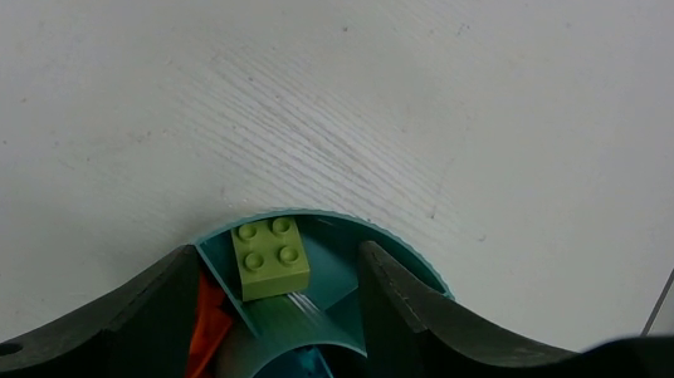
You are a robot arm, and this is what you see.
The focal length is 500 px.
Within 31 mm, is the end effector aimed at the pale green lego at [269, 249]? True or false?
False.
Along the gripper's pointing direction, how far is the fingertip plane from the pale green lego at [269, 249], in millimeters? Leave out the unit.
46
